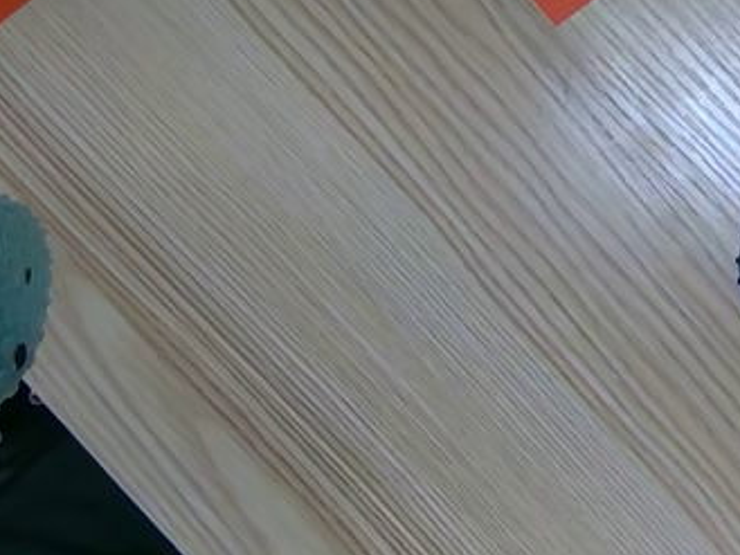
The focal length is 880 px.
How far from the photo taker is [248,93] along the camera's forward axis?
28.3cm

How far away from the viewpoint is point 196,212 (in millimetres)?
283

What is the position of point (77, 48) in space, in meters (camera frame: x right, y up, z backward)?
(-0.091, 0.072, -0.282)

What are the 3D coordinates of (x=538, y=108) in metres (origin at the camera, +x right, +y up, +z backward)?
(0.056, 0.056, -0.284)

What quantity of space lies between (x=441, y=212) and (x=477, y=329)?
0.129 ft

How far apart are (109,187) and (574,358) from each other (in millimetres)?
156

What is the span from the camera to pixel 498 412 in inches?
11.14

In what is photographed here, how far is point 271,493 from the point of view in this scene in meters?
0.282

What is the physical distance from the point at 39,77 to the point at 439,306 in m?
0.144

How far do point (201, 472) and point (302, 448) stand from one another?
3.1 cm

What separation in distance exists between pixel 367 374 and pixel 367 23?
0.113 meters

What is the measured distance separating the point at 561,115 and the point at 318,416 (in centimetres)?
12.5

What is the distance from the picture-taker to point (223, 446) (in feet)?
0.926

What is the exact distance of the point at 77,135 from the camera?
11.10 inches

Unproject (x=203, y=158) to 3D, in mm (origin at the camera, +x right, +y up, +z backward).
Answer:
(-52, 38, -283)

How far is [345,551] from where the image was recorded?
0.925ft

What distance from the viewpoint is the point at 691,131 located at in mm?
285

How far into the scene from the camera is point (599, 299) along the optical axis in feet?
0.931
